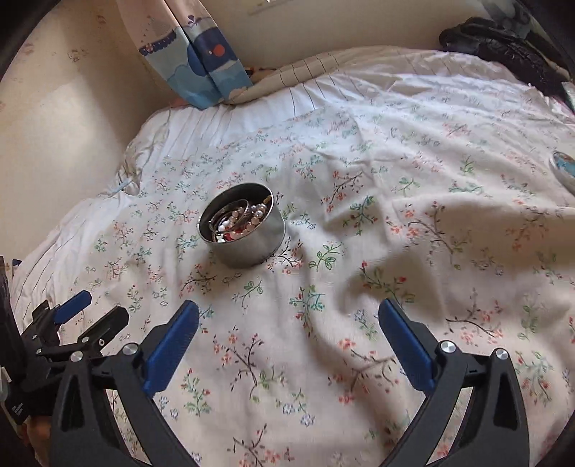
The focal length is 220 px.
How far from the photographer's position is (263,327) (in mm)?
187

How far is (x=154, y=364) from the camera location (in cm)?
6.1

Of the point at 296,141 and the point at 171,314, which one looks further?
the point at 296,141

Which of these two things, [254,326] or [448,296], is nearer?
[448,296]

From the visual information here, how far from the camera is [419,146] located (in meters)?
0.235

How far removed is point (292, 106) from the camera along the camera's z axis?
0.550m

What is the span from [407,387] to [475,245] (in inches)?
4.94

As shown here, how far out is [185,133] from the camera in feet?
2.141

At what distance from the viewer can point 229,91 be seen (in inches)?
29.23

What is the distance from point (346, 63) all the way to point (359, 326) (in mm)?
835

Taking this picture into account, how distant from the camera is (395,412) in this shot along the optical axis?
0.289 feet

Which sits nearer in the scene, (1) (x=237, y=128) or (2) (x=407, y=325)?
(2) (x=407, y=325)

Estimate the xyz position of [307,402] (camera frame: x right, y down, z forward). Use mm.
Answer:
(13, 116, 128)

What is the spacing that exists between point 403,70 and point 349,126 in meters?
0.407

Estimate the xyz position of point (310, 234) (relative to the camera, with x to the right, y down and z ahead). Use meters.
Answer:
(0.023, -0.007, 0.237)

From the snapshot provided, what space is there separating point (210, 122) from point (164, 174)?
10.96 inches

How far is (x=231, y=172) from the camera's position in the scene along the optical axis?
395 millimetres

